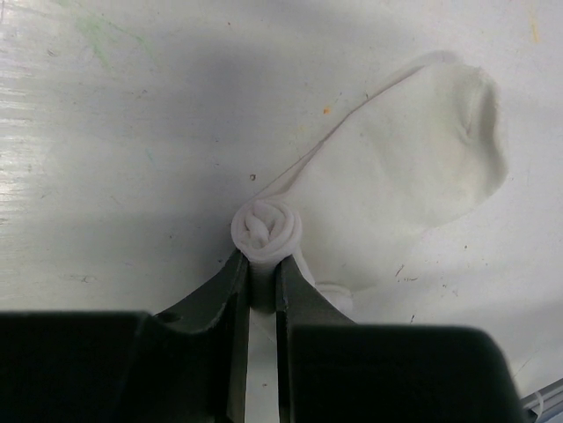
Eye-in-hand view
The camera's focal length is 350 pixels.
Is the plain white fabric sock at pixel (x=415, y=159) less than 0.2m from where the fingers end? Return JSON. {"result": true}
